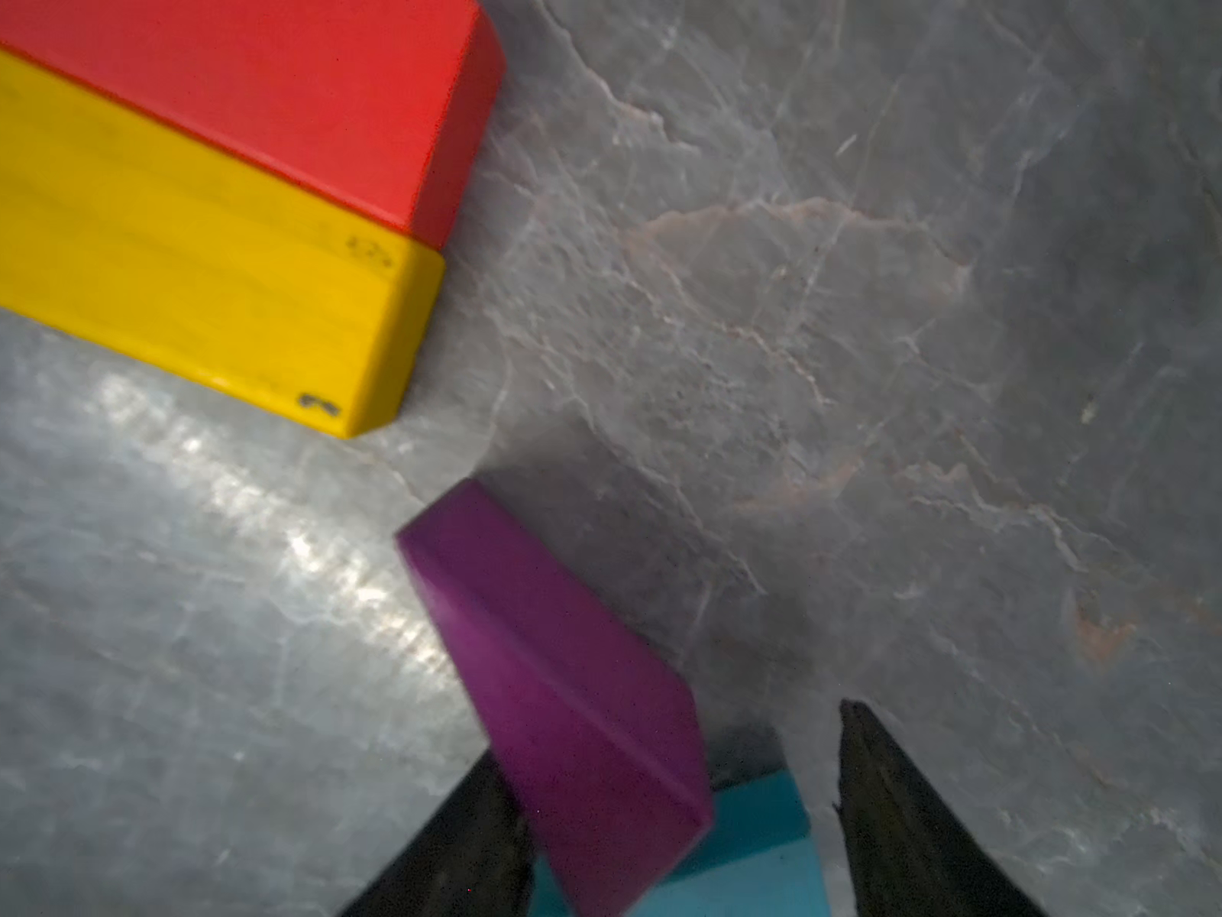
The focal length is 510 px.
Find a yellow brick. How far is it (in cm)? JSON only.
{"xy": [117, 231], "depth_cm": 6.6}
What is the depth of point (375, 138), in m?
0.067
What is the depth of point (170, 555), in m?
0.086
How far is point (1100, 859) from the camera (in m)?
0.123
